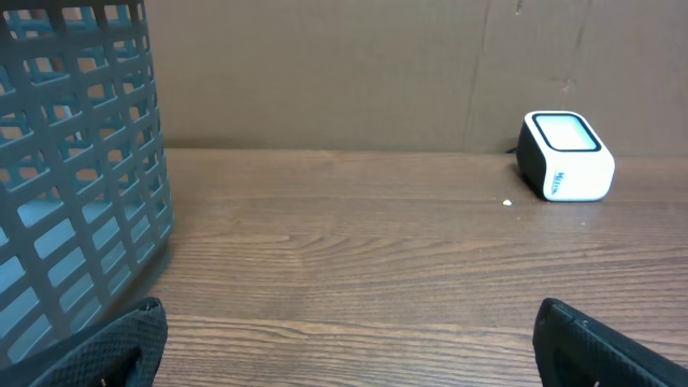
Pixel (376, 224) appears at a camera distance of 42.5 cm.
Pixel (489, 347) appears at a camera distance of 27.6 cm.
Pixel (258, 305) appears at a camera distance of 31.5 cm.
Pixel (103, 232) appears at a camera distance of 26.2 cm.
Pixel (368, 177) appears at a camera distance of 52.9 cm.
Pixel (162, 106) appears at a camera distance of 61.9 cm.
